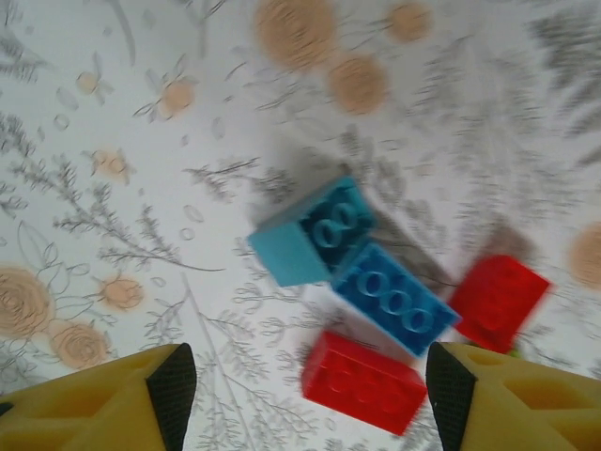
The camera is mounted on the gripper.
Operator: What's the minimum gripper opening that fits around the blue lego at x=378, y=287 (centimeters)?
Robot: 3.0 cm
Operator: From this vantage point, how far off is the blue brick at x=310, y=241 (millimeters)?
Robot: 166 mm
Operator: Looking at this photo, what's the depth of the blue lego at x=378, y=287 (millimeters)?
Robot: 183 mm
